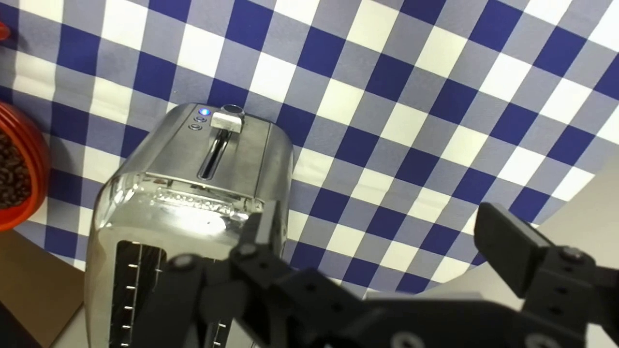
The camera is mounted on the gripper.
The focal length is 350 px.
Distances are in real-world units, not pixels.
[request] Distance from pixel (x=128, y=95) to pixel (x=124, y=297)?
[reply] 22.0cm.
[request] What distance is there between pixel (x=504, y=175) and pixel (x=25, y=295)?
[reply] 95.7cm.
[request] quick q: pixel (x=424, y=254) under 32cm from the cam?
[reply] No.
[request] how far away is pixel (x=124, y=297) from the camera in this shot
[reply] 28.1cm.
